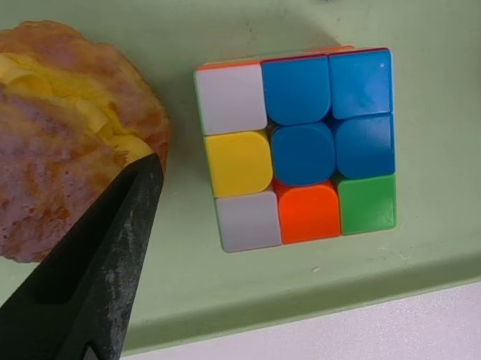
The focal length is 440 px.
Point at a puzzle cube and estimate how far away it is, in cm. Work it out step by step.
Position in the image: (303, 169)
Endpoints: (207, 159), (394, 135)
Span in the image = sqrt((394 - 207)**2 + (159 - 135)**2) = 189 px
Physical span ~ 5.5 cm
Depth = focal length * physical span / span in the image = 440 * 5.5 / 189 = 12.8 cm
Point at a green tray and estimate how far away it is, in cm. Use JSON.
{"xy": [195, 2], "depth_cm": 16.3}
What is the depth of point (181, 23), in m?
0.16
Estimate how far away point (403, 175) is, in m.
0.19
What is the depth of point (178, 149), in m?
0.18
